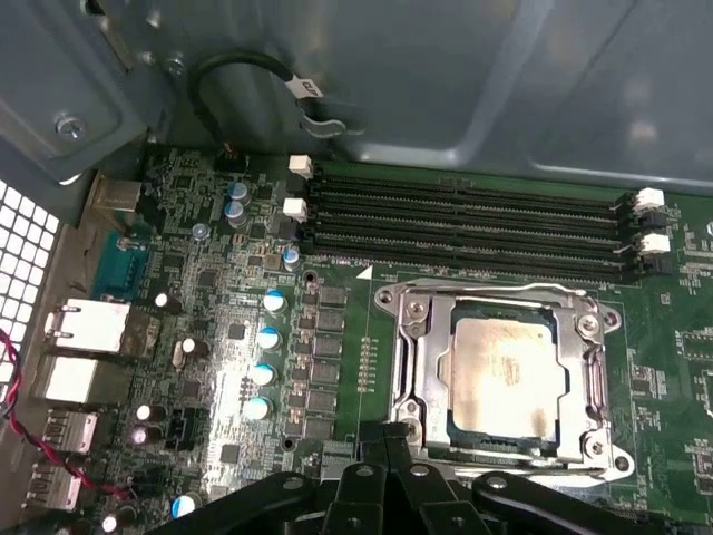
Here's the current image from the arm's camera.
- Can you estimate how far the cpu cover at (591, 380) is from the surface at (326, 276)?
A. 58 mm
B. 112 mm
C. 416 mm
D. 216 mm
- B. 112 mm
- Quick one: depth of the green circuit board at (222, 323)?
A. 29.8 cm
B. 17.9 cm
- B. 17.9 cm
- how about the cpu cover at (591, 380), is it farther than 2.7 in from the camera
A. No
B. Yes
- B. Yes
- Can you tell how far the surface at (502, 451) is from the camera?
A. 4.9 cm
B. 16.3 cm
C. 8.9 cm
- B. 16.3 cm
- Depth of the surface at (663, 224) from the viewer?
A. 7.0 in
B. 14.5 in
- A. 7.0 in
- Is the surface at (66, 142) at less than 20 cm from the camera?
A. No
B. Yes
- B. Yes
